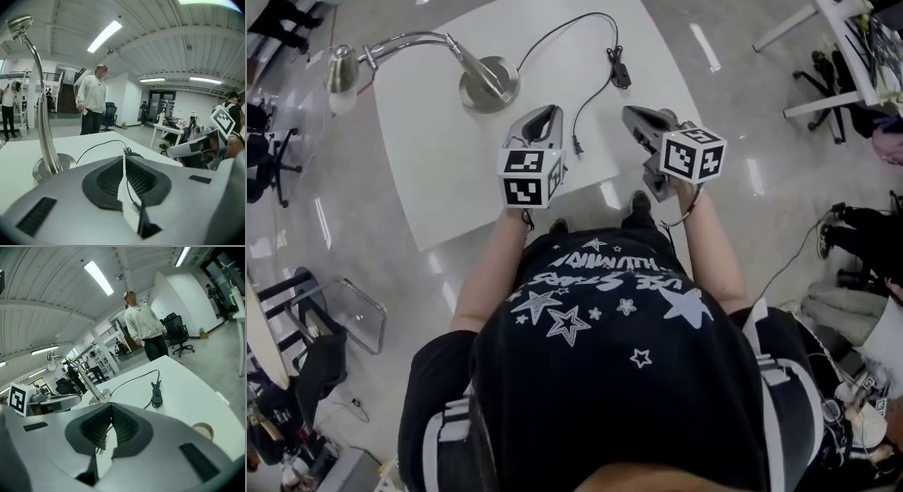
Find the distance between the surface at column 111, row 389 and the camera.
Its depth is about 470 mm.
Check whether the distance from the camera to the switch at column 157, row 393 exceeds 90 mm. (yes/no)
yes
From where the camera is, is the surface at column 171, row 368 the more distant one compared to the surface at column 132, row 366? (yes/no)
no
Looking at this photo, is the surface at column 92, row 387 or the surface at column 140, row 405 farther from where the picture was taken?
The surface at column 92, row 387 is more distant.
